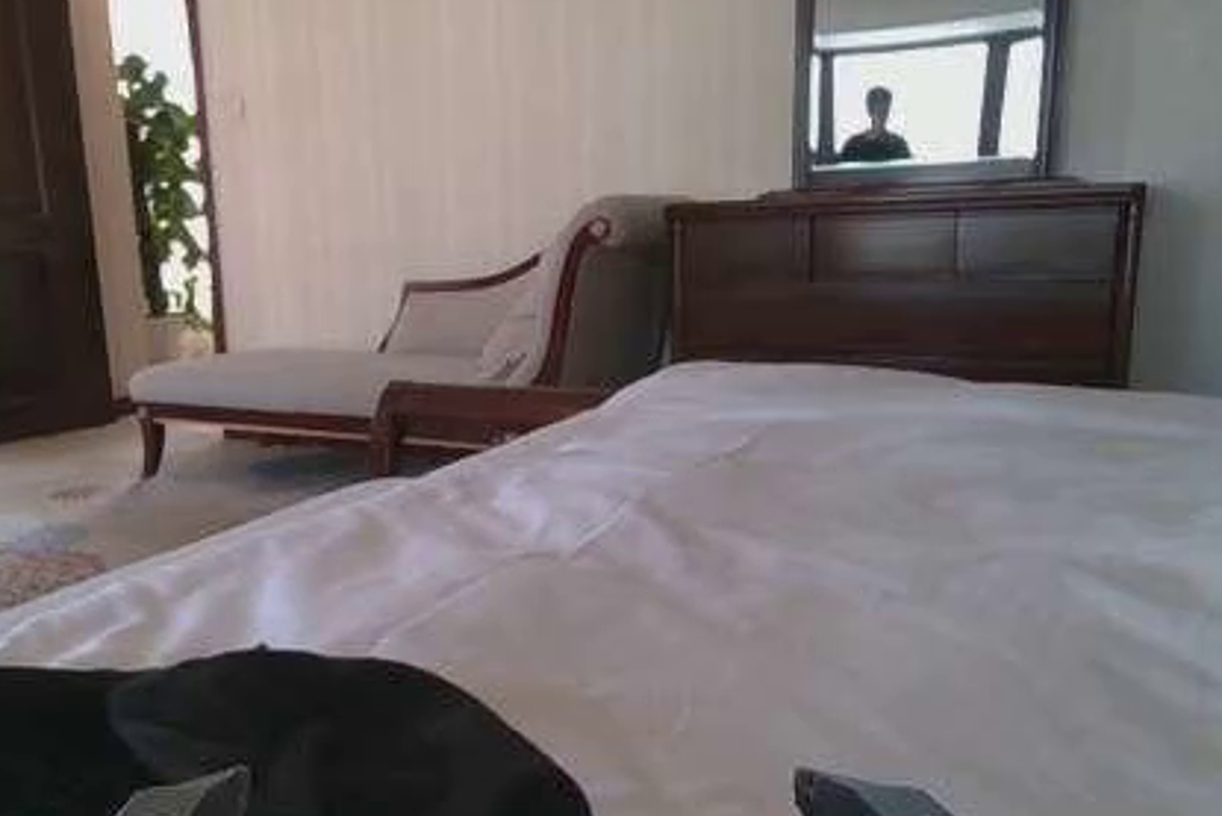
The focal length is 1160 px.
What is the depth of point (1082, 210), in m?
2.695
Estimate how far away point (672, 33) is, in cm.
355.2
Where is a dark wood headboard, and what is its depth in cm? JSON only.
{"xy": [958, 281], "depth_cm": 286.1}
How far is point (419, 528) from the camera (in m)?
0.921
